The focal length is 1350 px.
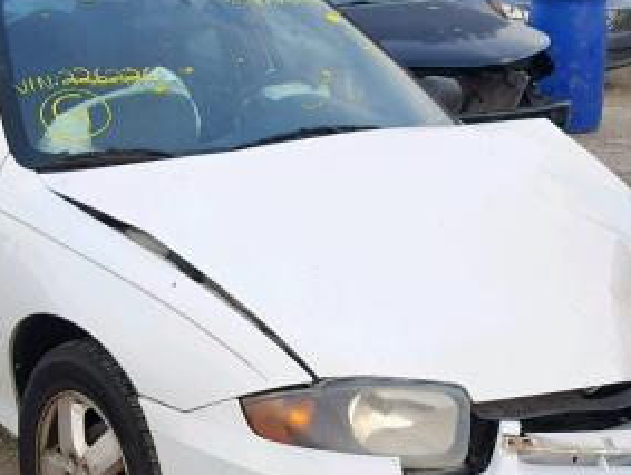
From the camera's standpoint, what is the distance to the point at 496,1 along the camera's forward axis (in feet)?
34.2

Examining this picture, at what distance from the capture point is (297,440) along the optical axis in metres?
2.62

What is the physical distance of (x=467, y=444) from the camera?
263 centimetres

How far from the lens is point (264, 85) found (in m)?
3.96

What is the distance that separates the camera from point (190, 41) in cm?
396

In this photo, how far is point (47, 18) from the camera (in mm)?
3856

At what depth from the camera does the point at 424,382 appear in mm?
2659

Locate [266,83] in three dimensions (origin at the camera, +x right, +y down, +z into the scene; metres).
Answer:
(-0.14, -0.45, 3.98)

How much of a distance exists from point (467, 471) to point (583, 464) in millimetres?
231

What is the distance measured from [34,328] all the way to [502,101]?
17.3 feet

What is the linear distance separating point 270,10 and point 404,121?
61cm

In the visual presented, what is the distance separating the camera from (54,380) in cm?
312

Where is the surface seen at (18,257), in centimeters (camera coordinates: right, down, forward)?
(-72, 5, 327)

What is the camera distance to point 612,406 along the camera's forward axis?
2.87 m

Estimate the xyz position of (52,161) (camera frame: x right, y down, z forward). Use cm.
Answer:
(-67, -19, 343)
